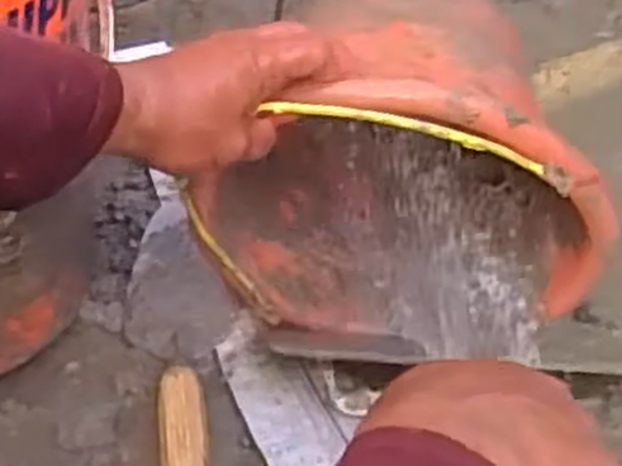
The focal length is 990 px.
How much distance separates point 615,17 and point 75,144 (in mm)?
877

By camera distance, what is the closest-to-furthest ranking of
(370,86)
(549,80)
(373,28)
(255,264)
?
(370,86) < (373,28) < (255,264) < (549,80)

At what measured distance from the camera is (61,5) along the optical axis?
0.607 metres

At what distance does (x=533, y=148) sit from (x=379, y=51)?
0.124 meters

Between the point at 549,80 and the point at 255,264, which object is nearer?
the point at 255,264

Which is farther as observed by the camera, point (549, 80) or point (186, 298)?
point (549, 80)

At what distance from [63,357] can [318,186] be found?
0.261 metres

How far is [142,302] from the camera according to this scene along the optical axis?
787 mm

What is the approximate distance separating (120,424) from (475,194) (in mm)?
330

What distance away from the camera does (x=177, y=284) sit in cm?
79.1

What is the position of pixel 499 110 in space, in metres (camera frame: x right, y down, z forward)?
(0.112, -0.073, 0.595)

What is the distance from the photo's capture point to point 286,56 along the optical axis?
560 millimetres

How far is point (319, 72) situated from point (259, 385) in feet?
0.894

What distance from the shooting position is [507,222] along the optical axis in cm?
76.7

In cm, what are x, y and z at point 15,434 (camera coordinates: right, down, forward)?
(-21.4, 14.7, 71.1)

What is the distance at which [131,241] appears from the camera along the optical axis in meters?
0.863

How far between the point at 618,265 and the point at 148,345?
16.35 inches

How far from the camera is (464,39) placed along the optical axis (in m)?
0.676

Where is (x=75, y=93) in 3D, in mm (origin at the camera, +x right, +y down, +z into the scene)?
(-110, -65, 456)

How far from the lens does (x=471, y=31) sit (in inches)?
26.94

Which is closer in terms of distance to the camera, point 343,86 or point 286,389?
point 343,86

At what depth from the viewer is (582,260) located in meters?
0.700

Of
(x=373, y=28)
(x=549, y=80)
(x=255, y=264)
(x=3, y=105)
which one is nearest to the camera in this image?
(x=3, y=105)
